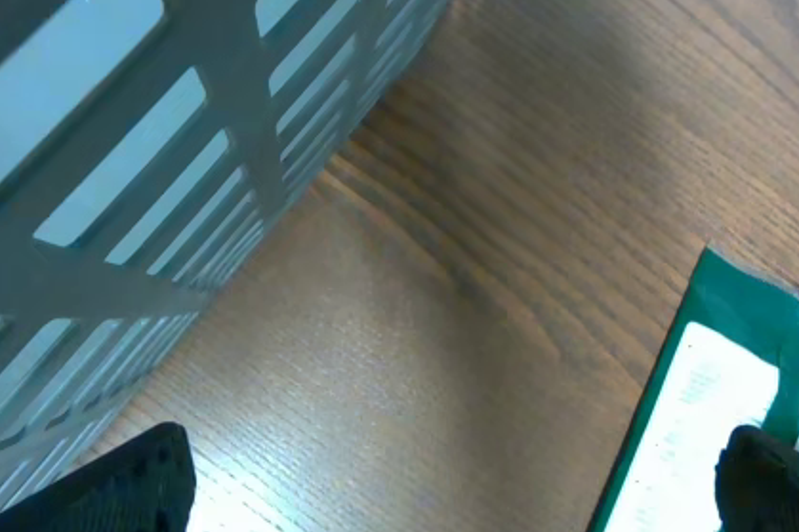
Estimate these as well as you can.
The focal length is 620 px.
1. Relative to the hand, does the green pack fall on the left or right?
Right
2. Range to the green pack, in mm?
Approximately 302 millimetres
